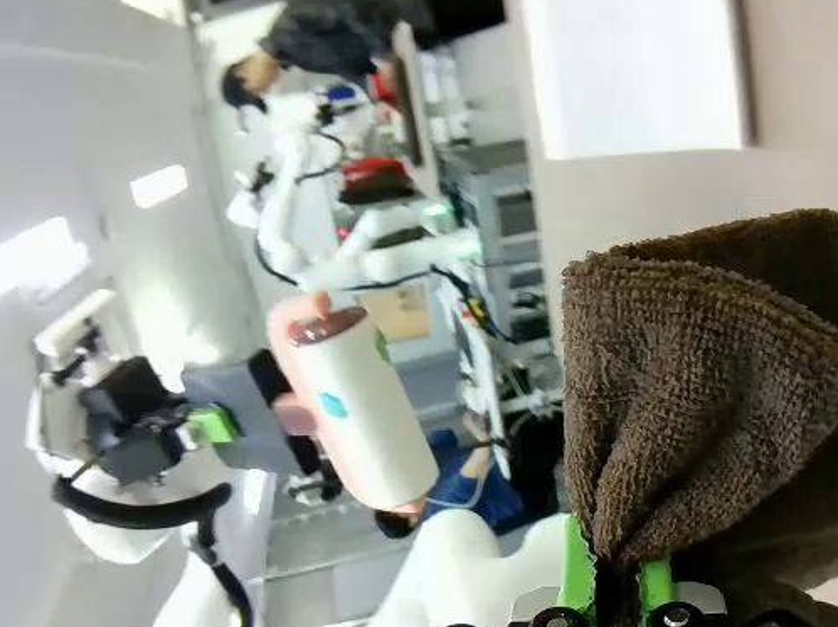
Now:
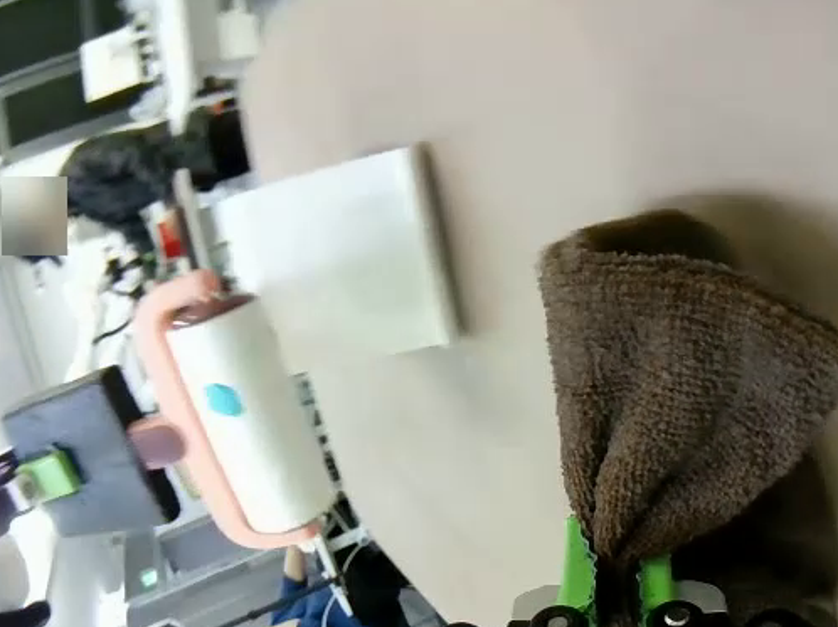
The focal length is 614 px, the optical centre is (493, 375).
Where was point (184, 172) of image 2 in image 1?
[405, 26]
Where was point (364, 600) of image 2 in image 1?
[522, 467]
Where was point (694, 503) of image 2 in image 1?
on the gripper
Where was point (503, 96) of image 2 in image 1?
out of view
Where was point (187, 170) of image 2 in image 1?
[408, 25]
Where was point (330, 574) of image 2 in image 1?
[497, 434]
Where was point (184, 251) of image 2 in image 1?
[401, 103]
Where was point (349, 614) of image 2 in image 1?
[506, 476]
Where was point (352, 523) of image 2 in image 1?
[527, 389]
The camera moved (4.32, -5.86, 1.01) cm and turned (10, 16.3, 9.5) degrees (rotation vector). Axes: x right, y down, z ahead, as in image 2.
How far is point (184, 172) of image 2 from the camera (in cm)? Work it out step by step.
In image 1: (405, 26)
Lens distortion: too large to triangulate
Depth ~ 167.5 cm
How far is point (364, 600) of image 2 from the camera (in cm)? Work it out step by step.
In image 1: (522, 467)
Lens distortion: too large to triangulate
Depth ~ 229.4 cm
